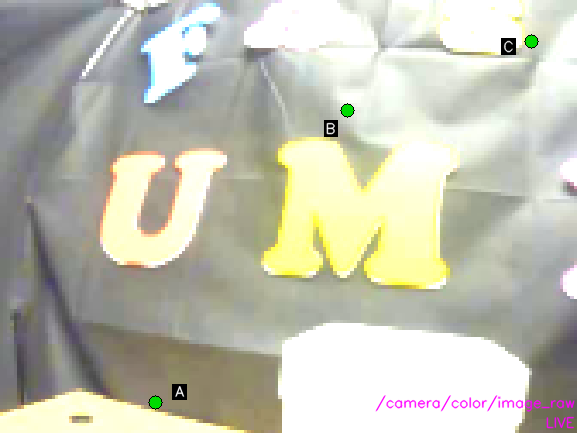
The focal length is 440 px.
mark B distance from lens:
890 mm
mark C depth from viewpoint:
815 mm
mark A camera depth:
845 mm
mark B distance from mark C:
469 mm
